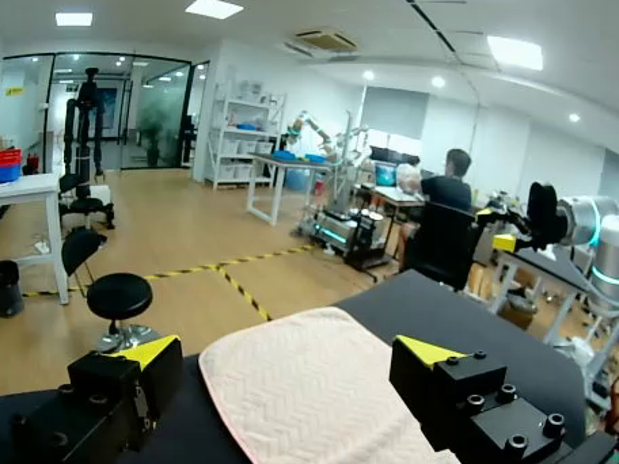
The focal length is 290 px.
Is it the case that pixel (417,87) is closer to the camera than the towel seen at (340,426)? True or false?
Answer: False
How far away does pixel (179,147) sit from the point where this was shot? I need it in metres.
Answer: About 4.40 meters
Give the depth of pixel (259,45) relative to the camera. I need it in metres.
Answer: About 3.51 meters
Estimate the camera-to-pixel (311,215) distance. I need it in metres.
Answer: About 3.06 meters
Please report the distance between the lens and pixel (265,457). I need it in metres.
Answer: About 0.26 meters
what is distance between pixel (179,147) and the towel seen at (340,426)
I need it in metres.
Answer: About 4.96 meters
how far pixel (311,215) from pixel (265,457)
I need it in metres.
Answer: About 2.84 meters
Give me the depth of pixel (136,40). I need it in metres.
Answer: About 3.10 meters
